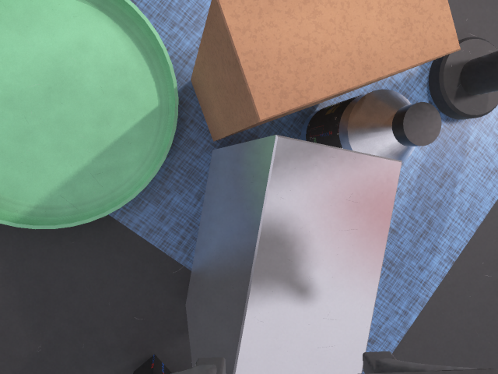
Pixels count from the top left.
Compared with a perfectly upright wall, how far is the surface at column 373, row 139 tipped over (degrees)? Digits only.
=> 32
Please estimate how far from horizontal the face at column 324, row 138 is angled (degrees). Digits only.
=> 90
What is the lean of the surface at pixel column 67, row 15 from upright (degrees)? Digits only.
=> 90
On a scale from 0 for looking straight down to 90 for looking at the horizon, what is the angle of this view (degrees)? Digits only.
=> 13
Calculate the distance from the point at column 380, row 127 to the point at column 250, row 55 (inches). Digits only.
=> 5
